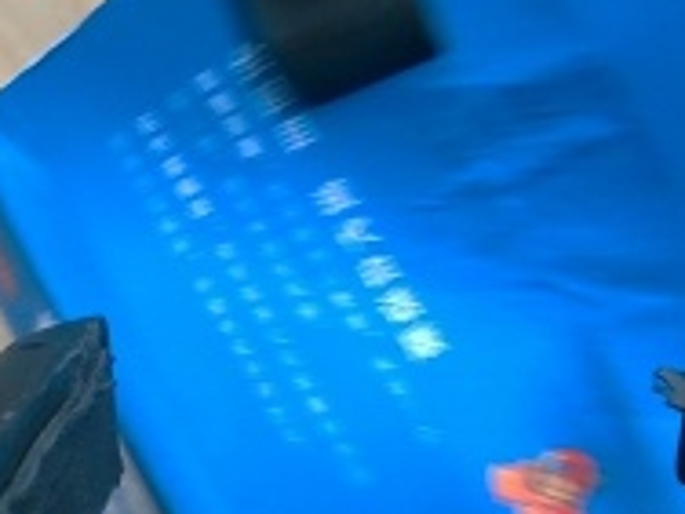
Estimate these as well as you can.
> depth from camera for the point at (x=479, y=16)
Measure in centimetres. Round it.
12 cm
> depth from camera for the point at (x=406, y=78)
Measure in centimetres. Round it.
13 cm
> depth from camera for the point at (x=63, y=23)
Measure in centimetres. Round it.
24 cm
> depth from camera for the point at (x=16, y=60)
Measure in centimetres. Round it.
22 cm
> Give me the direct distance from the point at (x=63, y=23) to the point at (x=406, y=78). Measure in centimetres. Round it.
15 cm
